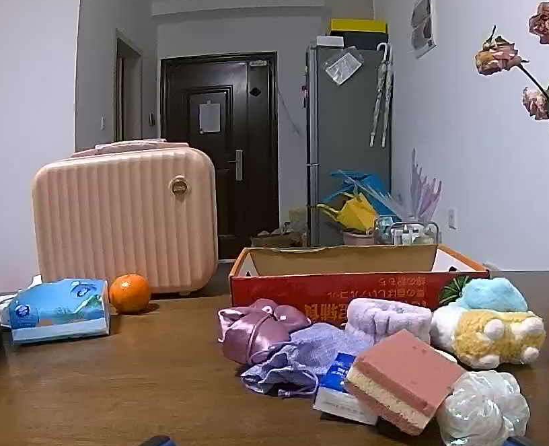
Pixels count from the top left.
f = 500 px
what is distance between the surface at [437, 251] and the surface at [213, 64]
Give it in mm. About 4670 millimetres.
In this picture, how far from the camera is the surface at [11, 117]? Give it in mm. About 2870 millimetres from the camera.
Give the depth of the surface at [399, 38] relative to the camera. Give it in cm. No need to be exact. About 307 centimetres.
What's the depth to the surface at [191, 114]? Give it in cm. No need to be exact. The surface at [191, 114] sits about 514 centimetres away.
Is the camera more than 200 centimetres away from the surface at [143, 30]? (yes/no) yes
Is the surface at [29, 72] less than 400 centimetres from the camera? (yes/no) yes
